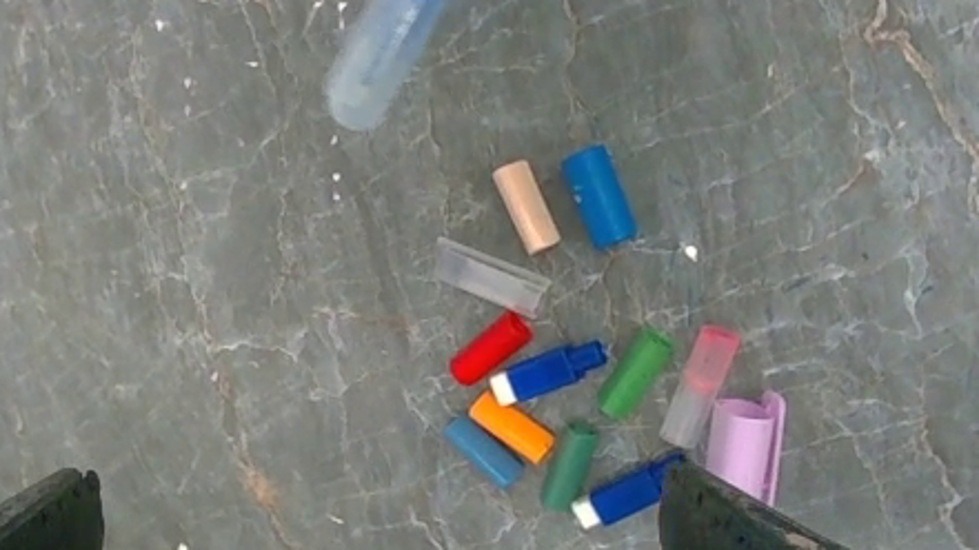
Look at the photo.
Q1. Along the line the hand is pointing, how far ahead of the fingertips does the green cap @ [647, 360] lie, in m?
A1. 0.118m

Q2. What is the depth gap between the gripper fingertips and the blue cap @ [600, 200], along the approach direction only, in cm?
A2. 15.3cm

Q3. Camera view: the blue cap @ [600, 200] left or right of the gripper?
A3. Right

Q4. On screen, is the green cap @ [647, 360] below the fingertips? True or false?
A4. False

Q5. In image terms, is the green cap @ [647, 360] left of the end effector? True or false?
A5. False

